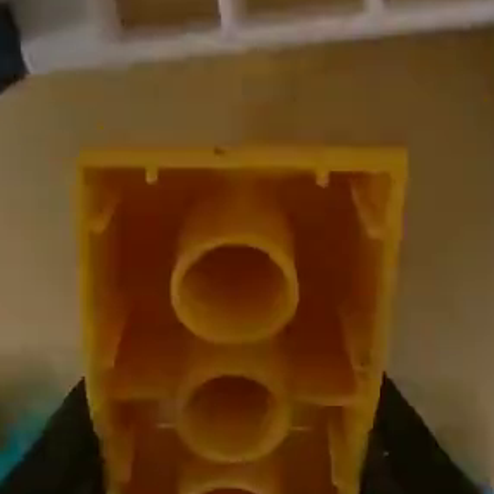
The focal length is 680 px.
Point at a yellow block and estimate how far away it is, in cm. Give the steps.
Position in the image: (235, 373)
Edges: (85, 359), (384, 359)
Size in pixels = 384 - 85 = 299 px
Physical size ≈ 3.1 cm
Distance = focal length * physical size / size in pixels = 680 * 3.1 / 299 = 7.1 cm
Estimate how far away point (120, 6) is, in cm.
9.2
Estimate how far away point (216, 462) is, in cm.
7.8
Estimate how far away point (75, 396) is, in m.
0.08
